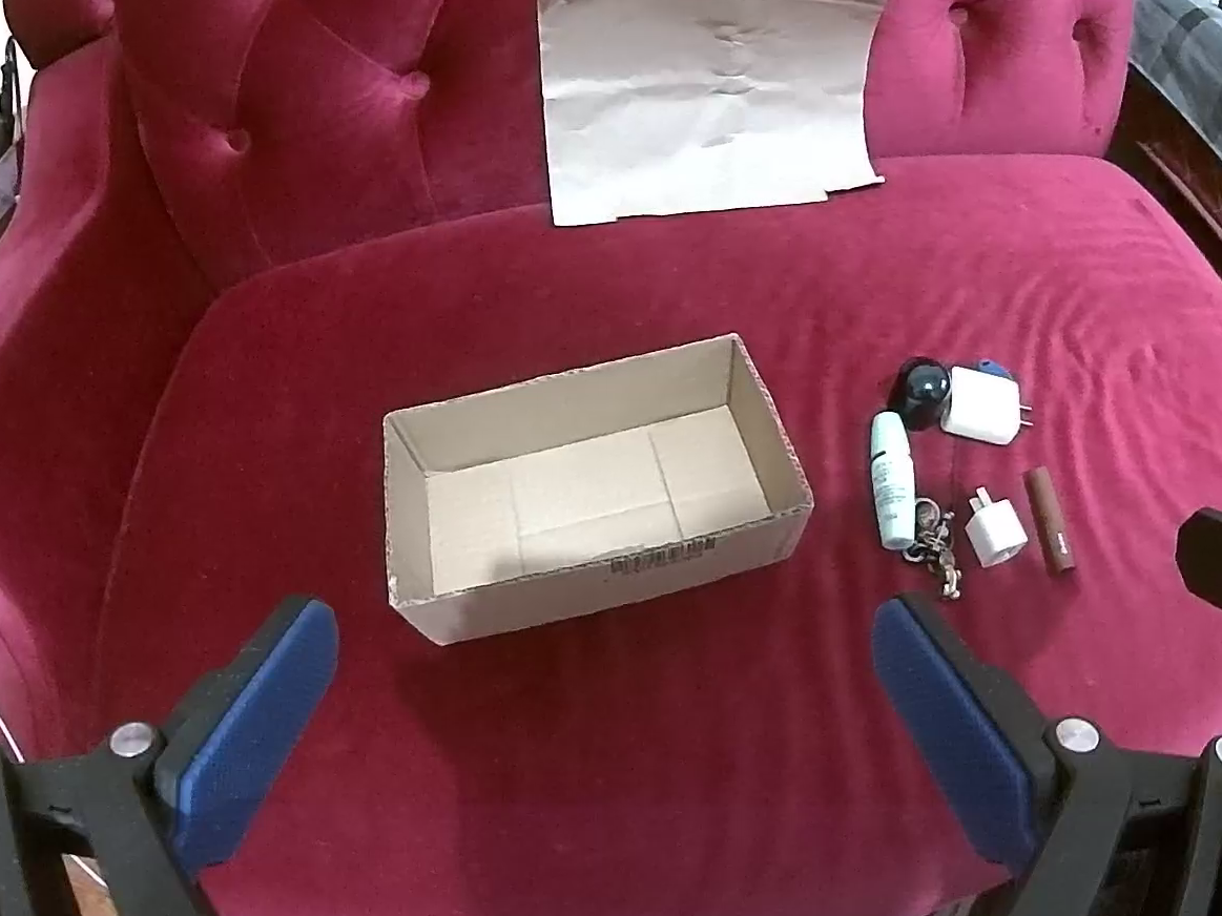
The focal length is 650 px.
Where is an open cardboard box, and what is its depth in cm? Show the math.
Position in the image: (592, 481)
Edges: (559, 373), (614, 608)
Span in the image = sqrt((614 - 559)^2 + (608 - 373)^2) = 241 px
Physical span: about 13.6 cm
Distance = focal length * physical span / span in the image = 650 * 13.6 / 241 = 36.7 cm
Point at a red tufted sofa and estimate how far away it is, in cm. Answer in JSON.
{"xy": [716, 738], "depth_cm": 30.5}
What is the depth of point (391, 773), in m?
0.302
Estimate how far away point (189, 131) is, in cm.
48.6
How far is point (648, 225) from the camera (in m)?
0.542
